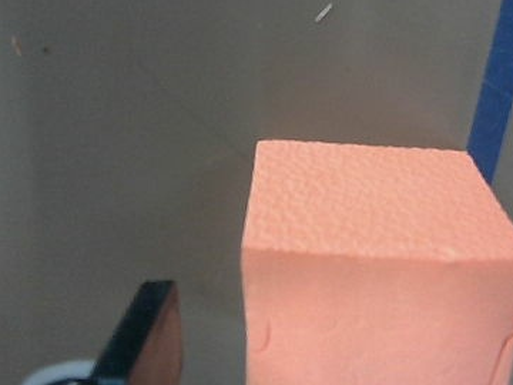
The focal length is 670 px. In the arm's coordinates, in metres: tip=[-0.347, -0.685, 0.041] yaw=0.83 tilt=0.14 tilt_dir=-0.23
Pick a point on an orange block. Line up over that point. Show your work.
Orange block: pixel (389, 265)
Spot straight below the gripper: (377, 293)
Offset right in the picture ≈ 0.000 m
Offset up in the picture ≈ 0.021 m
Picture right, in the arm's axes = (cos(yaw), sin(yaw)) = (cos(0.83), sin(0.83)) = (0.675, 0.738)
Picture up, in the arm's axes = (-sin(yaw), cos(yaw)) = (-0.738, 0.675)
Move = offset right × picture right + offset up × picture up = 0.000 × (0.675, 0.738) + 0.021 × (-0.738, 0.675) = (-0.015, 0.014) m
Target = tip + move = (-0.347, -0.685) + (-0.015, 0.014) = (-0.362, -0.671) m
Length of the move = √((-0.015)² + 0.014²) = 0.021 m
Already lined up (within 0.02 m)? 0.021 ≥ 0.02, so no
